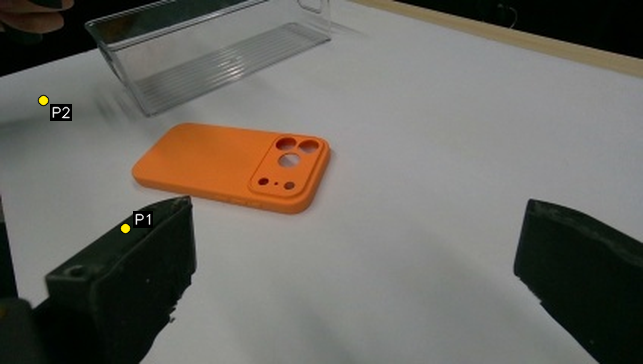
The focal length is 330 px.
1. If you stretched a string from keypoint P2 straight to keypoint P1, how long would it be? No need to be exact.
about 18 in
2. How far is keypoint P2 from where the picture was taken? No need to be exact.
about 16 in
